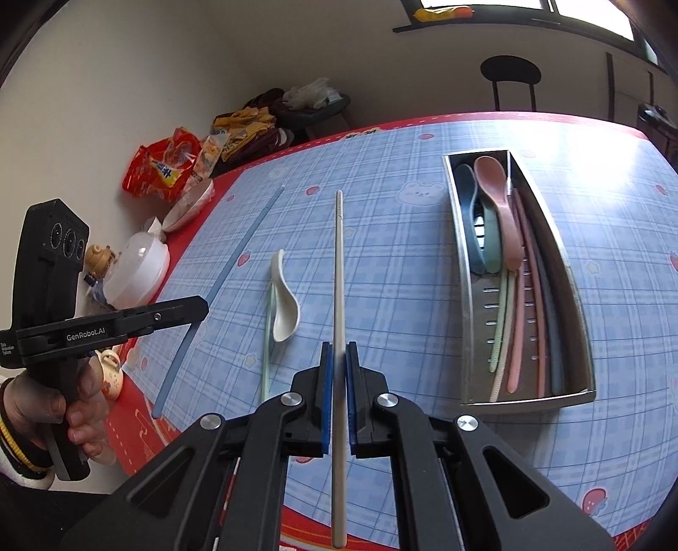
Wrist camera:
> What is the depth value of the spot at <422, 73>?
821 mm
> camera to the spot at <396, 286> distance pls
248 mm
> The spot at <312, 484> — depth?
167 mm
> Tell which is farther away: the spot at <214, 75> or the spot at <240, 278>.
The spot at <214, 75>
